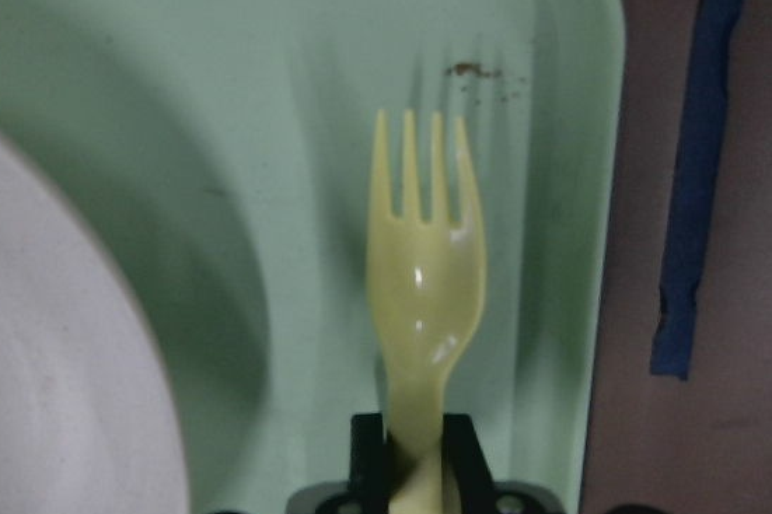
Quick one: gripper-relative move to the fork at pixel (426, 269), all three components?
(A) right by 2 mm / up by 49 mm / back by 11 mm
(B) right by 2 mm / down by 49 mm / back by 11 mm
A

